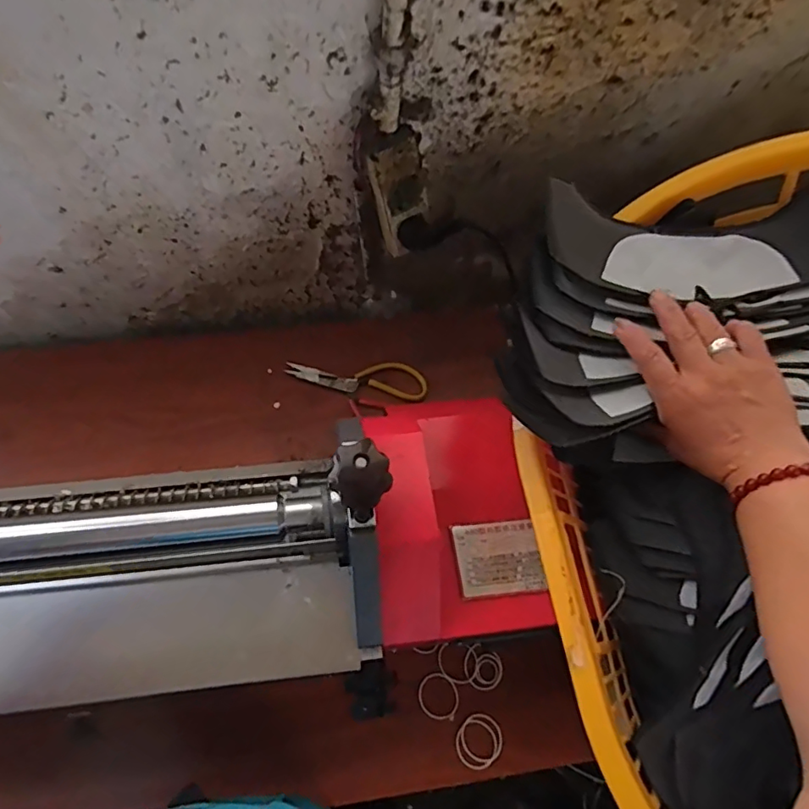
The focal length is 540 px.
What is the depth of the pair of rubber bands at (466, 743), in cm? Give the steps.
Opposite edges: (479, 712), (479, 771)
Real size ≈ 6.5 cm
Apparent size = 771 − 712 = 59 px
Depth = focal length × real size ÷ apparent size = 540 × 6.5 ÷ 59 = 59.5 cm
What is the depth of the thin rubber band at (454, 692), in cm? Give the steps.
Opposite edges: (438, 671), (438, 721)
Real size ≈ 5.7 cm
Apparent size = 721 − 671 = 50 px
Depth = focal length × real size ÷ apparent size = 540 × 5.7 ÷ 50 = 61.6 cm
